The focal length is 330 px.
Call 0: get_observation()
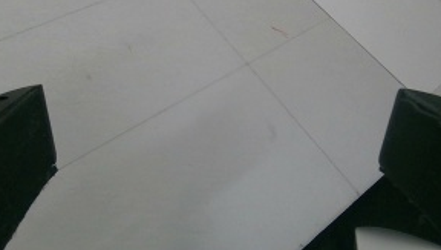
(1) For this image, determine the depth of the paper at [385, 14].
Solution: 0.278 m
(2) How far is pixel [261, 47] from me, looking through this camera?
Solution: 0.235 m
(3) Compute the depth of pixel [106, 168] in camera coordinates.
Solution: 0.172 m
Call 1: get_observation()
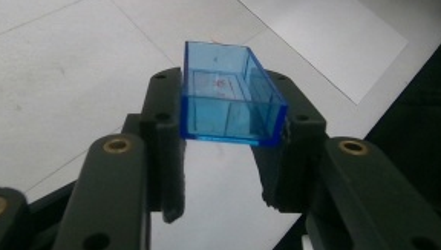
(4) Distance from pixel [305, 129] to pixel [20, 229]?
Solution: 0.069 m
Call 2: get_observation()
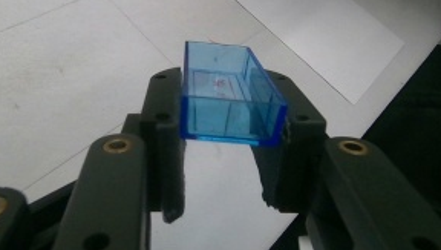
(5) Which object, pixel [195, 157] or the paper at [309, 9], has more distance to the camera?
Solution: the paper at [309, 9]
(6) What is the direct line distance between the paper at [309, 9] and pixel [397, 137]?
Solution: 0.126 m
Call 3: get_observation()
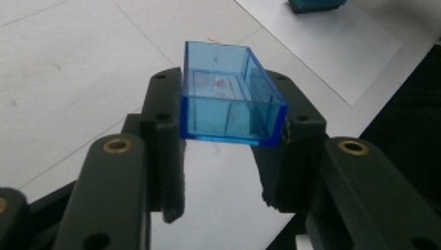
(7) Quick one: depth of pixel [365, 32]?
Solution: 0.305 m
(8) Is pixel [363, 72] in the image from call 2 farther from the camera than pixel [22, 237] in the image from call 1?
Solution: yes
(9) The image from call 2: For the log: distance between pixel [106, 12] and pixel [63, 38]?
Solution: 0.037 m
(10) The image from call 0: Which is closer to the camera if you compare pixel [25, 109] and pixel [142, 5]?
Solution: pixel [25, 109]
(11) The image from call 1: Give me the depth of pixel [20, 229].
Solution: 0.058 m
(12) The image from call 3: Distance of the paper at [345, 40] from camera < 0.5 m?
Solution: yes
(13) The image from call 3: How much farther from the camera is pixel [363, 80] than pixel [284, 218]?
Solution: 0.079 m
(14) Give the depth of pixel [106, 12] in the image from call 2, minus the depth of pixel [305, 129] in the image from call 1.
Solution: 0.132 m
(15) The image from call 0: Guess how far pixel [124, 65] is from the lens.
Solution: 0.203 m
